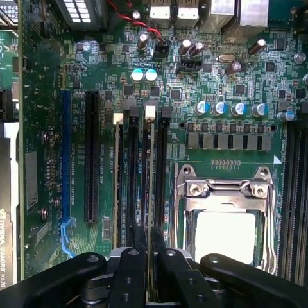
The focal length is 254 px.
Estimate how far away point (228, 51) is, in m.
0.177
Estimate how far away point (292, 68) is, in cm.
17.8
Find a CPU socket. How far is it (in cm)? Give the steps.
Pixel: (223, 215)
Edges: (184, 217), (274, 219)
Size in the image = √((274 − 184)² + (219 − 217)²) = 90 px
Actual size ≈ 6.6 cm
Distance from the camera = focal length × actual size / size in the image = 254 × 6.6 / 90 = 18.6 cm
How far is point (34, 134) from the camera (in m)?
0.121
